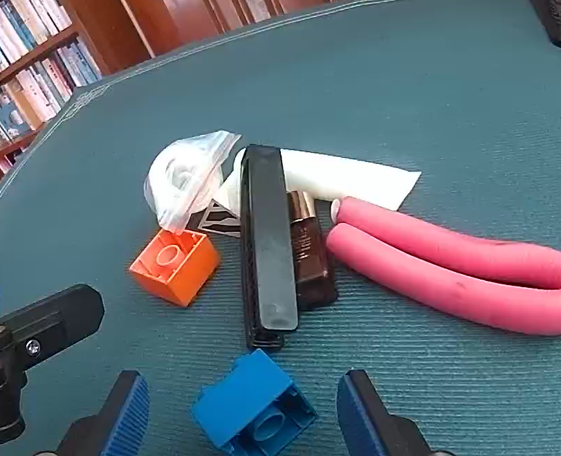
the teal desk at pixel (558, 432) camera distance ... 4 inches
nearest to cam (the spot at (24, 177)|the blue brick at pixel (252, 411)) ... the blue brick at pixel (252, 411)
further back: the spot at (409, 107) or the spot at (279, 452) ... the spot at (409, 107)
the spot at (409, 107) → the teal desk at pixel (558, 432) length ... 8 inches
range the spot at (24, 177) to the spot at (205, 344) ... 16 inches
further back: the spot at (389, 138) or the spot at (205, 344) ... the spot at (389, 138)
